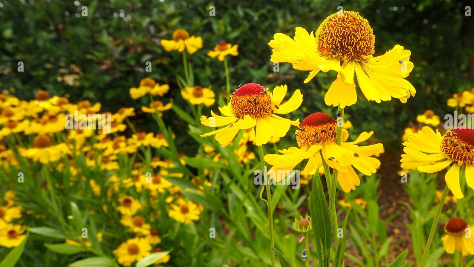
Q: Edge to edge, how wide is the flower center disc at 345,36?
A: 2.9 inches B: 1.5 inches C: 0.4 inches D: 0.8 inches
A: D
Q: The yellow flower at 348,60 — how long is it?
A: 1.2 inches B: 2.0 inches
A: B
Q: What's the depth of the flower center disc at 345,36 in this frame?
A: 15.9 inches B: 7.7 inches C: 3.7 inches
A: B
Q: How far are the flower center disc at 345,36 and the yellow flower at 348,60 from each other? [inches]
A: 0.3 inches
